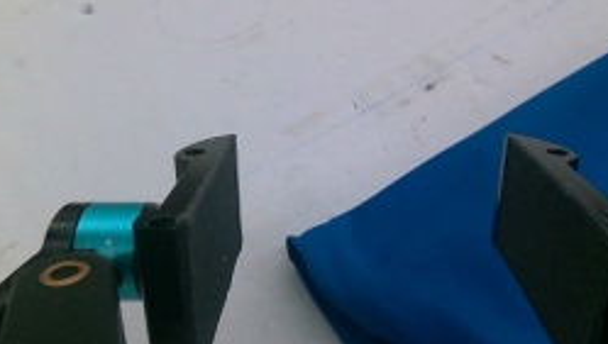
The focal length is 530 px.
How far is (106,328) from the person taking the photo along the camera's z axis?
62mm

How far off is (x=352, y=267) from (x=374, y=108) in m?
0.07

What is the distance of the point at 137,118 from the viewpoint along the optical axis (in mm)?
199

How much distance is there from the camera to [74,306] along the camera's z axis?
6.5 cm

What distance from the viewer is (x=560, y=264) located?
0.09 meters

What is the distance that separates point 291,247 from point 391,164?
46 mm

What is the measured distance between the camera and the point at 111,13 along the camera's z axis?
23.2 centimetres

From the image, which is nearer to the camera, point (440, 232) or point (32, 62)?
point (440, 232)

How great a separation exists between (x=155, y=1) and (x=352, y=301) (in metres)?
0.16

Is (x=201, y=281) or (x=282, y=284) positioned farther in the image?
(x=282, y=284)

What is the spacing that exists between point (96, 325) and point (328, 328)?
10.1 centimetres

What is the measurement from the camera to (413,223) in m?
0.16

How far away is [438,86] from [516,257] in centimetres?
10.8

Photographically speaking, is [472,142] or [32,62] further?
[32,62]

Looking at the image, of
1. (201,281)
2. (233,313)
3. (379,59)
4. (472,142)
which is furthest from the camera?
(379,59)

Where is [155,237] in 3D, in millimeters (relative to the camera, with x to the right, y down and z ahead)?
(-22, 10, 78)

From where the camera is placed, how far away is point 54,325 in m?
0.06

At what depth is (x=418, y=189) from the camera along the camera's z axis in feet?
0.56

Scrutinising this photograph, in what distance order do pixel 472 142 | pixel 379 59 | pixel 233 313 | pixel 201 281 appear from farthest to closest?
pixel 379 59, pixel 472 142, pixel 233 313, pixel 201 281

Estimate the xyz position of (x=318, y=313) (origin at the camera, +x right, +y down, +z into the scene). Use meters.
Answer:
(0.004, 0.042, 0.156)

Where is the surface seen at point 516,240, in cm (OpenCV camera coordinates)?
(4.2, 1.4, 10.4)

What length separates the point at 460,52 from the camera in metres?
0.21
